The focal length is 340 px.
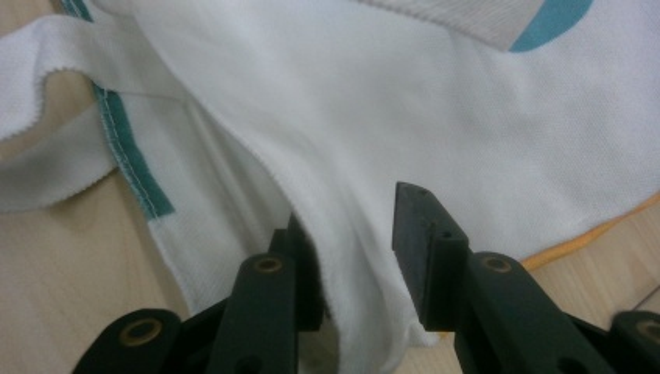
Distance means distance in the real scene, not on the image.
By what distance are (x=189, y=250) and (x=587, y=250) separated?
15.7 centimetres

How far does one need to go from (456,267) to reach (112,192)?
0.102 meters

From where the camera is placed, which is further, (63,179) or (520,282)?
(63,179)

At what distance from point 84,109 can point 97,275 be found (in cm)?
5.1

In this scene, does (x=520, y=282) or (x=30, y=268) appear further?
(x=30, y=268)

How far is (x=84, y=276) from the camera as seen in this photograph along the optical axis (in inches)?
4.15

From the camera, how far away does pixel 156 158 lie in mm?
98

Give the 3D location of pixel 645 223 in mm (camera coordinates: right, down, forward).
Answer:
(146, 16, 154)

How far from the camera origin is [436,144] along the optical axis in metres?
0.137

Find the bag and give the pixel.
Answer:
(349, 194)

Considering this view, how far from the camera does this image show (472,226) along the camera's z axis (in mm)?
130

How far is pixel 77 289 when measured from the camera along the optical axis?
0.104 m

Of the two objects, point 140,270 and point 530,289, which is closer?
point 530,289

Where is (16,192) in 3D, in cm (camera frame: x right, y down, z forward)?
(-9.7, 0.1, 10.4)

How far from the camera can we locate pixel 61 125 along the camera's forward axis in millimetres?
95

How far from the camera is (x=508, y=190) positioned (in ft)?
0.450

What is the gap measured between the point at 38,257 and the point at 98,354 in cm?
7.7

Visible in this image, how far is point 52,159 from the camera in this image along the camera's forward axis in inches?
3.62
